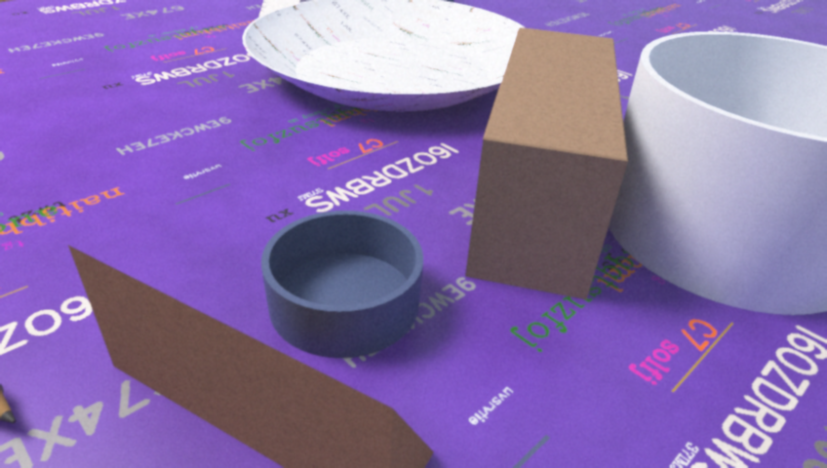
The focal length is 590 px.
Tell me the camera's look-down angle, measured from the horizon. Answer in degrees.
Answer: ~36 deg
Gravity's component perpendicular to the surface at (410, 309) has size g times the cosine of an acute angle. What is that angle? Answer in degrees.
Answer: ~88 deg
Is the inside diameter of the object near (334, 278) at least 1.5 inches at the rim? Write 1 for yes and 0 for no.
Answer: 1
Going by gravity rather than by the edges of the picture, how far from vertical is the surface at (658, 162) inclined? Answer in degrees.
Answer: ~1 deg
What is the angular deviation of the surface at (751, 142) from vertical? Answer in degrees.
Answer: ~0 deg
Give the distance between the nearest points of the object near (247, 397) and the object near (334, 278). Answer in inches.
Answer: ~0.6 inches
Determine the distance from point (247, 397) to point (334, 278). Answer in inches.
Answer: ~4.3 inches
